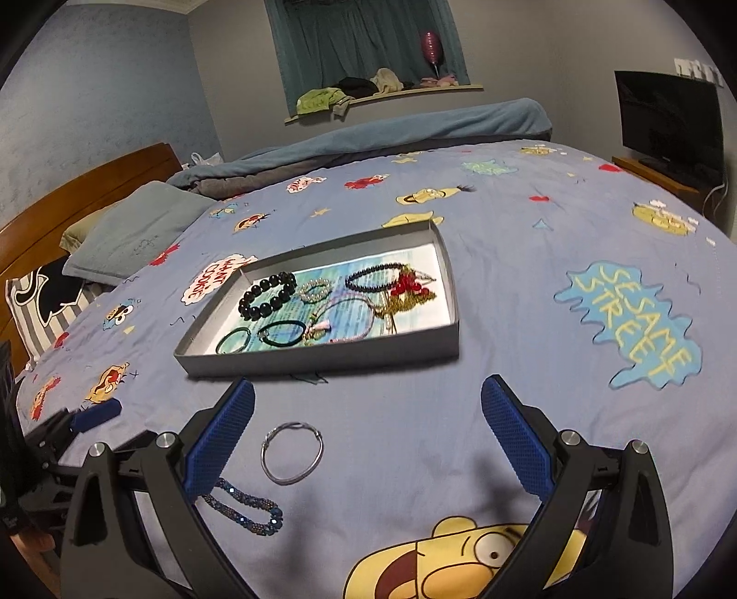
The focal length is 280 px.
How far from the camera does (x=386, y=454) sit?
0.157 m

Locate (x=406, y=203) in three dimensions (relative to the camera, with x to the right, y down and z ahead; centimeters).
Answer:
(8.1, -19.0, 52.2)

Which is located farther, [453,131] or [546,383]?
[453,131]

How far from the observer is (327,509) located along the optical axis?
13.5cm

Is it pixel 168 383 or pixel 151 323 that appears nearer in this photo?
pixel 168 383

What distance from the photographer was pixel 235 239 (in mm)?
643

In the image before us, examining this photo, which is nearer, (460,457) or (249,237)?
(460,457)

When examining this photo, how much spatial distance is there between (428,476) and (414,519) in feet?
0.090

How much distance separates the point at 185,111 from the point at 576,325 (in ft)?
8.521

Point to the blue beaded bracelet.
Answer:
(249, 507)

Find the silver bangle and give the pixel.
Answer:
(291, 453)

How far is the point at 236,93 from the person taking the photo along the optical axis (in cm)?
176.2

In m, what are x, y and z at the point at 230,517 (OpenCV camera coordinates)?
(-0.094, 0.151, 0.139)

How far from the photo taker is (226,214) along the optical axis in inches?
35.04

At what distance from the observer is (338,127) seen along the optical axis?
78.12 inches

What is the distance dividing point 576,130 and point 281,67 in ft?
8.065

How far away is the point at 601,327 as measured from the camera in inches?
6.97

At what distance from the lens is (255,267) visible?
1.332ft

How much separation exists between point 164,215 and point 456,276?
3.810 feet

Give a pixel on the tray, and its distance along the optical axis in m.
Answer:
(323, 357), 0.219 m
